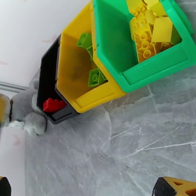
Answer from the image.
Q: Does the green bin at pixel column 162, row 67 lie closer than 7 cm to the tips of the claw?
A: No
